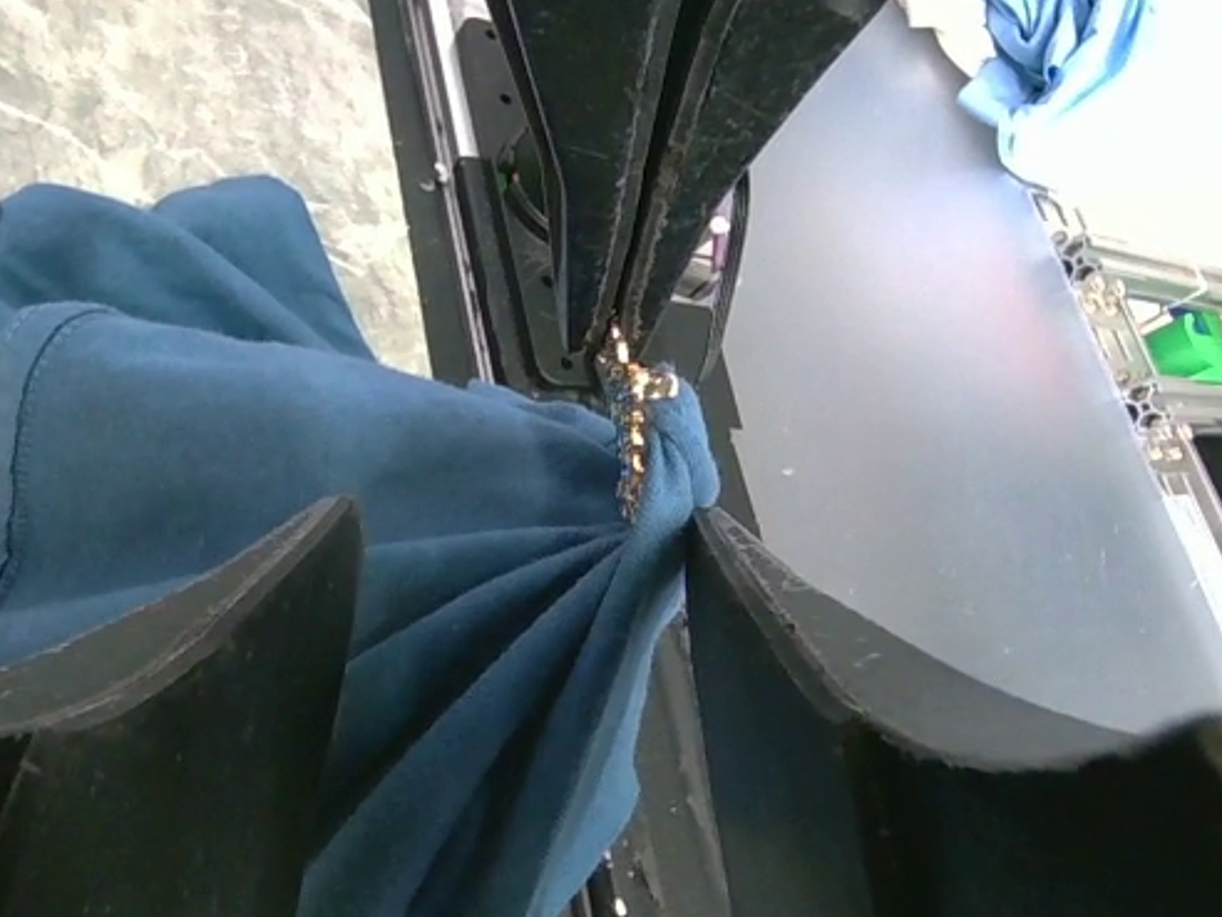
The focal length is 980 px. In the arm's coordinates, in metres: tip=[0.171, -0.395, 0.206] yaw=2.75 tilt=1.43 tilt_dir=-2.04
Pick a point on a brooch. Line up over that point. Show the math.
Brooch: at (629, 386)
Going straight down, the gripper lands at: (508, 535)
Gap right in the image ≈ 0.004 m
Gap up in the image ≈ 0.012 m
Image right, in the arm's axes = (cos(yaw), sin(yaw)) = (cos(2.75), sin(2.75)) = (-0.924, 0.382)
Image up, in the arm's axes = (-sin(yaw), cos(yaw)) = (-0.382, -0.924)
Move = gap right × image right + gap up × image up = 0.004 × (-0.924, 0.382) + 0.012 × (-0.382, -0.924) = (-0.008, -0.010) m
Goal = tip + move = (0.171, -0.395) + (-0.008, -0.010) = (0.163, -0.405) m
Distance to move = √((-0.008)² + (-0.010)²) = 0.013 m
Lined up before moving (within 0.02 m)? 0.013 < 0.02, so yes
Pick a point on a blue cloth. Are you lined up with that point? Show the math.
Blue cloth: at (40, 416)
Going straight down, the gripper lands at: (508, 535)
Gap right in the image ≈ -0.070 m
Gap up in the image ≈ 0.021 m
Image right, in the arm's axes = (cos(yaw), sin(yaw)) = (cos(2.75), sin(2.75)) = (-0.924, 0.382)
Image up, in the arm's axes = (-sin(yaw), cos(yaw)) = (-0.382, -0.924)
Move = gap right × image right + gap up × image up = -0.070 × (-0.924, 0.382) + 0.021 × (-0.382, -0.924) = (0.057, -0.046) m
Goal = tip + move = (0.171, -0.395) + (0.057, -0.046) = (0.228, -0.441) m
Distance to move = √(0.057² + (-0.046)²) = 0.073 m
Lined up (within 0.02 m)? 0.073 ≥ 0.02, so no
